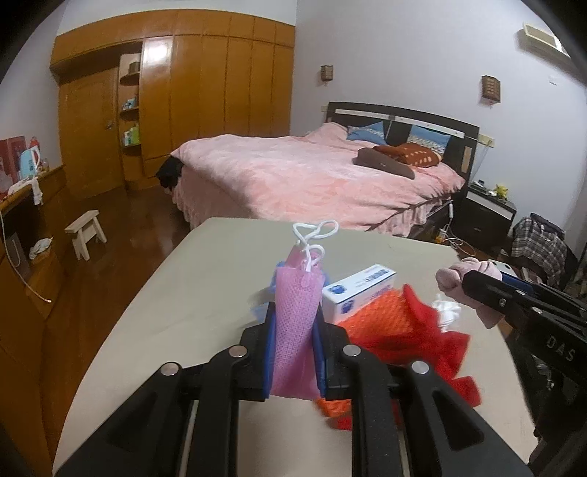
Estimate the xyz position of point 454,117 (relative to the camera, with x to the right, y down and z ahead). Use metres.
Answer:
(1.551, -1.287, 1.473)

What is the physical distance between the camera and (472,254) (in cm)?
136.4

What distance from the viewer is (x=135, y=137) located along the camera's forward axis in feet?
6.69

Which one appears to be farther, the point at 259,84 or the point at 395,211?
the point at 259,84

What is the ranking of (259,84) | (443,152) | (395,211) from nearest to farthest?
(395,211), (443,152), (259,84)

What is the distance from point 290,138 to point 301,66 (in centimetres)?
186.7

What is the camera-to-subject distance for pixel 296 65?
8.729 feet

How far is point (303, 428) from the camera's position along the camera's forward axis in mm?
153

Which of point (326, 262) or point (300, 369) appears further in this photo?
point (326, 262)

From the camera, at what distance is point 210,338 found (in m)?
0.23

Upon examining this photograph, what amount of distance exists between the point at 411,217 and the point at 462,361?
94.8 cm

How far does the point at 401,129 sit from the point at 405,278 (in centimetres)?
223.4

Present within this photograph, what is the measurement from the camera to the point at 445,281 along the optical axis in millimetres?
141

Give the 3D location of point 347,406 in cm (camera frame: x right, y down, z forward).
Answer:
(4.7, 13.6, 15.8)

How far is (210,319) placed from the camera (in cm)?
25.5

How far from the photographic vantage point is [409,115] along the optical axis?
1811mm

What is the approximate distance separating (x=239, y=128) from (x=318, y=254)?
3.27 metres
